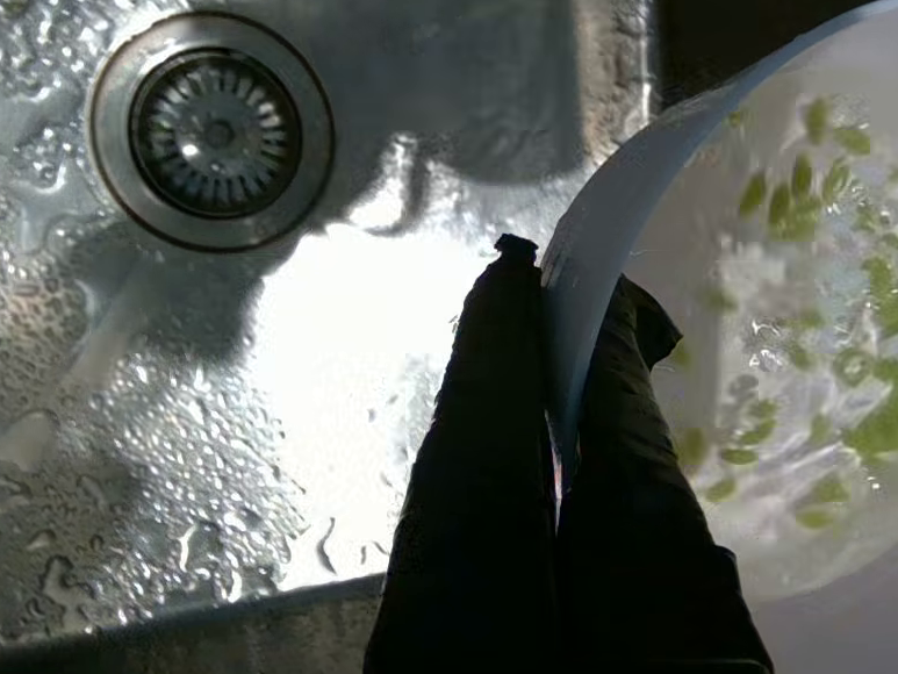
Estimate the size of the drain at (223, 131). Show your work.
Actual span ≈ 11.1 cm
Edges: (91, 131), (331, 131)
Span in pixels = 331 - 91 = 240 px
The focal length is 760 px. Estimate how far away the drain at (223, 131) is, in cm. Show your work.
Distance = focal length * actual span / span in pixels = 760 * 11.1 / 240 = 35.1 cm
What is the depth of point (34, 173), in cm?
35.2
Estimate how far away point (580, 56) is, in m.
0.384
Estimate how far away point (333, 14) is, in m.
0.358
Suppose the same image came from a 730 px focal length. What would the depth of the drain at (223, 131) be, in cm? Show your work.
Distance = focal length * actual span / span in pixels = 730 * 11.1 / 240 = 33.8 cm
